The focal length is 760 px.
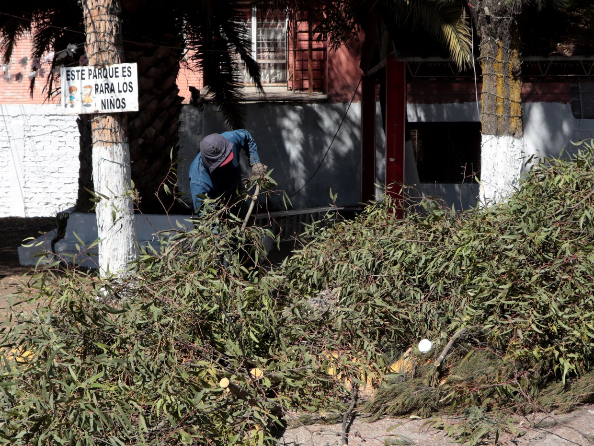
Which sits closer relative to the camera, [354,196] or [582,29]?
[582,29]

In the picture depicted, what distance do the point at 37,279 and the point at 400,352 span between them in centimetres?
227

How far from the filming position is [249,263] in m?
4.82

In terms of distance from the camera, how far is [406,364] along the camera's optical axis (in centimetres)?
464

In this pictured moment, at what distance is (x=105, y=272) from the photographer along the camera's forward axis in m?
4.23

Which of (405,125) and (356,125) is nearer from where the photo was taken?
(405,125)

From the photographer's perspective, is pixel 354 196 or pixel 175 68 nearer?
pixel 175 68

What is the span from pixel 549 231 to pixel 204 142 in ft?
8.15

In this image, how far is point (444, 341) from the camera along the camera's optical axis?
4.60 meters

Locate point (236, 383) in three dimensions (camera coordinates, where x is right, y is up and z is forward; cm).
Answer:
(-29, -76, 356)

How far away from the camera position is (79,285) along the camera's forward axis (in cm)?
367

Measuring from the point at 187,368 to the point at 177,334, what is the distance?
170 millimetres

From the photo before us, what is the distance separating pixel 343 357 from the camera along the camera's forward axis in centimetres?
422

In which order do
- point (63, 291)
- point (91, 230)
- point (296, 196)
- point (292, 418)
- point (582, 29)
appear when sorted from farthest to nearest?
point (296, 196), point (582, 29), point (91, 230), point (292, 418), point (63, 291)

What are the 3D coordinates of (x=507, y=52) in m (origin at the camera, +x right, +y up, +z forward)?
(1.89, 1.54, 7.10)

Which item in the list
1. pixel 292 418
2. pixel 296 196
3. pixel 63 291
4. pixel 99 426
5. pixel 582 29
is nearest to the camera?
pixel 99 426

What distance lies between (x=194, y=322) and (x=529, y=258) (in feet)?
7.02

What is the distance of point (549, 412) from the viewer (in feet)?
14.9

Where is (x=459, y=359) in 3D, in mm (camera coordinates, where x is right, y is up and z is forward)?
(970, -823, 4627)

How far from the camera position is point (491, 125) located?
7.27 metres

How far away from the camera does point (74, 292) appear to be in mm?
3611

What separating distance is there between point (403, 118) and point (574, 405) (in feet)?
23.2

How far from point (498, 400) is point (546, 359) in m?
0.39
